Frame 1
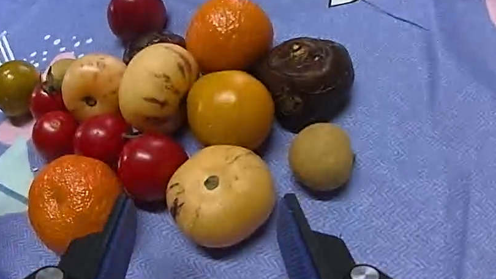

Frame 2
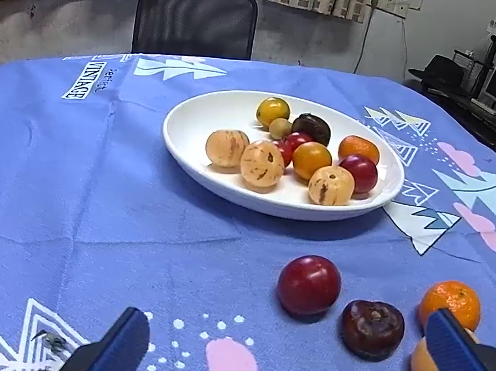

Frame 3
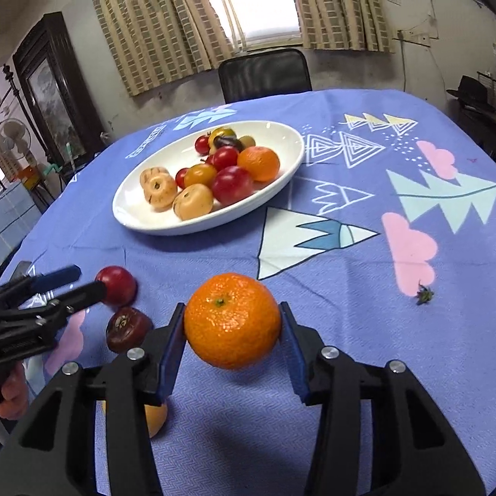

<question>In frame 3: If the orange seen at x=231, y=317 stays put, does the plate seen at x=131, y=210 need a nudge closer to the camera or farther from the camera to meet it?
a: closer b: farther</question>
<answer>a: closer</answer>
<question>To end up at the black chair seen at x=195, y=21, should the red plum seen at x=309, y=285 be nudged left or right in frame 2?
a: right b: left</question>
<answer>b: left</answer>
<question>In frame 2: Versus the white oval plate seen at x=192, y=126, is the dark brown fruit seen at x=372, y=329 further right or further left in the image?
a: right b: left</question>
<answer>a: right</answer>
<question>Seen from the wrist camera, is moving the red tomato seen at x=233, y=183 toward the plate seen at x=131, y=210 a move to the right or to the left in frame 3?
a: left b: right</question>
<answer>a: left</answer>
